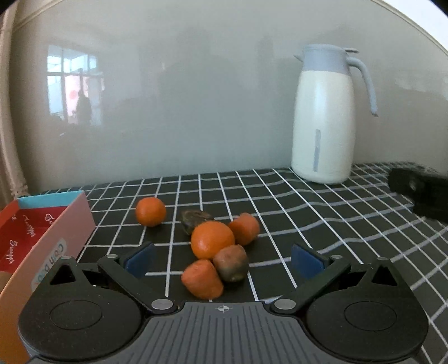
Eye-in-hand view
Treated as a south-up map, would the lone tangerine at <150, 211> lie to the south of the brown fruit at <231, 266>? Yes.
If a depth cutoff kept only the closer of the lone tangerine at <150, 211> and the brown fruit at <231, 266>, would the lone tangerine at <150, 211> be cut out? Yes.
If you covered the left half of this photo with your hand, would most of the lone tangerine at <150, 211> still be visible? No.
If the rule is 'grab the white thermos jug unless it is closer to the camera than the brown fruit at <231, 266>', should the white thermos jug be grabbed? Yes.
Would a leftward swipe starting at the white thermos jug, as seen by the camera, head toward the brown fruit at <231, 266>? Yes.
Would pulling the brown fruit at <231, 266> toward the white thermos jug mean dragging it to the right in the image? Yes.
